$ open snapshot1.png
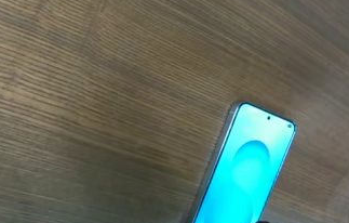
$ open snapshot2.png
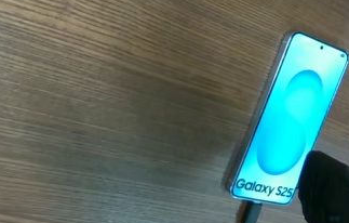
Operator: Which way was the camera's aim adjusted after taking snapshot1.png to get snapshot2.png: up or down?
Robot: Down
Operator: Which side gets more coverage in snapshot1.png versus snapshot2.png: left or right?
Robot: Right
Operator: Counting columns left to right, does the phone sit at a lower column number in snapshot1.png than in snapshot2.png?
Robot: Yes
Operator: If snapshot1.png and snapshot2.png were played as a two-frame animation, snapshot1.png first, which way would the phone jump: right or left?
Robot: Right
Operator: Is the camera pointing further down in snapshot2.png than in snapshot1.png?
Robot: Yes
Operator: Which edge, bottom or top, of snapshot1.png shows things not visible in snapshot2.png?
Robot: Top
